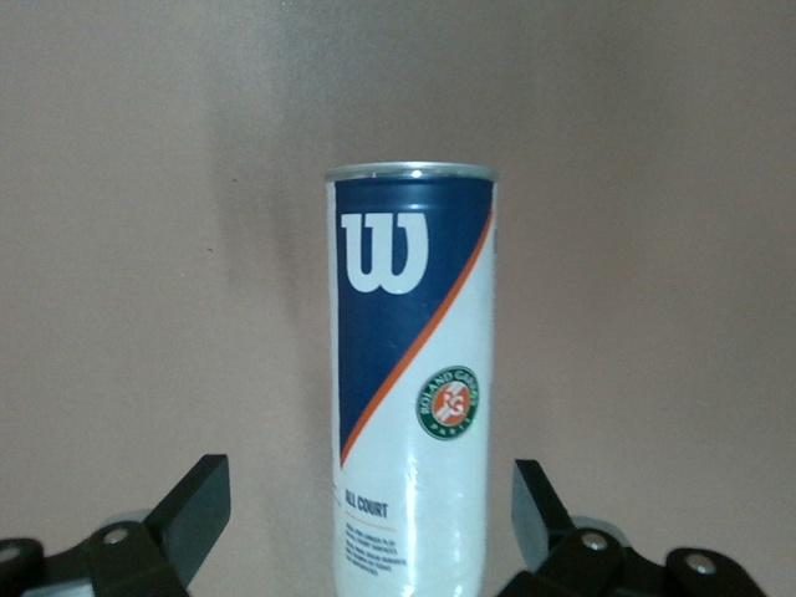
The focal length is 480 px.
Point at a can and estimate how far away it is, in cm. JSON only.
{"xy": [411, 223], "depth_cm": 17.9}
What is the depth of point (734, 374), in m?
0.28
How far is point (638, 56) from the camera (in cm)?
24.9
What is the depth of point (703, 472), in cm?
28.8
